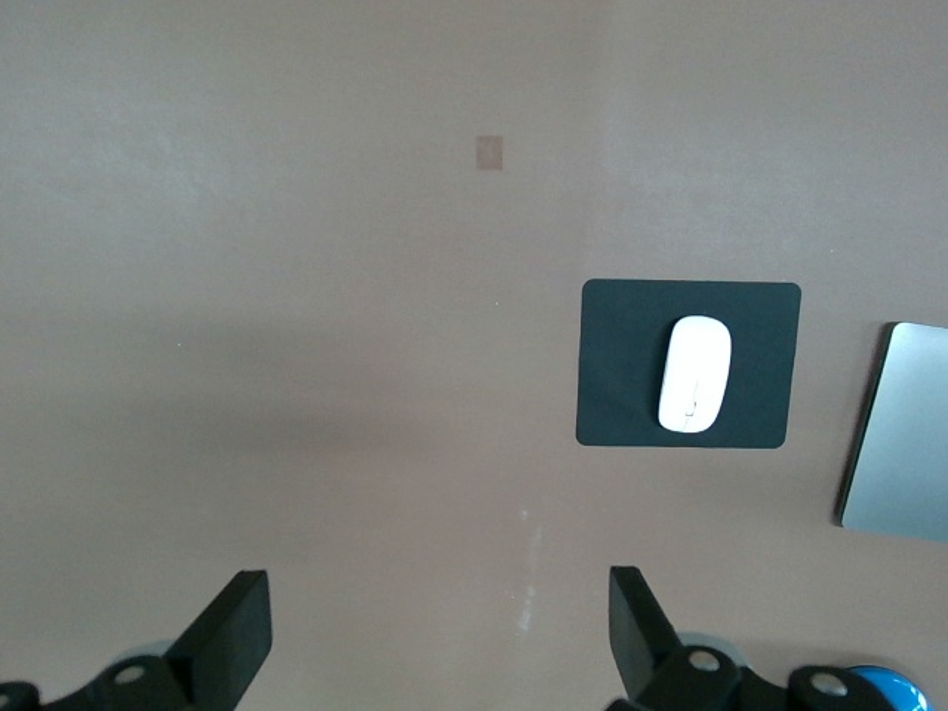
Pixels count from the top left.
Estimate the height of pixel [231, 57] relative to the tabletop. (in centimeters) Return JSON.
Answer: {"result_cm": 0.0}
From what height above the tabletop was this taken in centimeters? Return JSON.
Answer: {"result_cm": 54.7}
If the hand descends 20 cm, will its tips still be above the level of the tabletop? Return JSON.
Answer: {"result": true}
